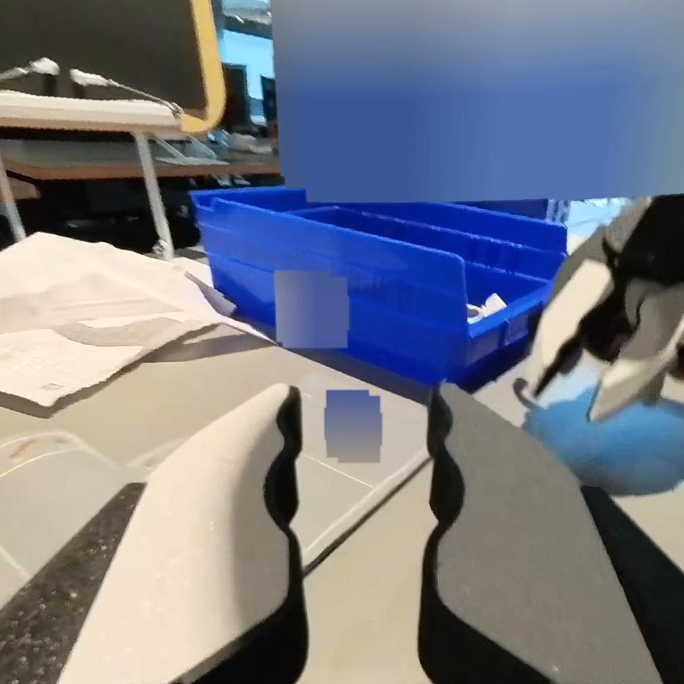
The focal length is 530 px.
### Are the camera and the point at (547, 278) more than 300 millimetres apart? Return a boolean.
True

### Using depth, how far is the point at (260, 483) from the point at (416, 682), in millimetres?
Approx. 138 millimetres.

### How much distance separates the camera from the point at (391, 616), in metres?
Approx. 0.20 metres.

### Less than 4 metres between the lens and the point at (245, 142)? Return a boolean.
True

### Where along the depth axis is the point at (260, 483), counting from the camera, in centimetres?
Approx. 9 centimetres.

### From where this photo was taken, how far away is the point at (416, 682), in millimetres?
Approx. 175 millimetres.

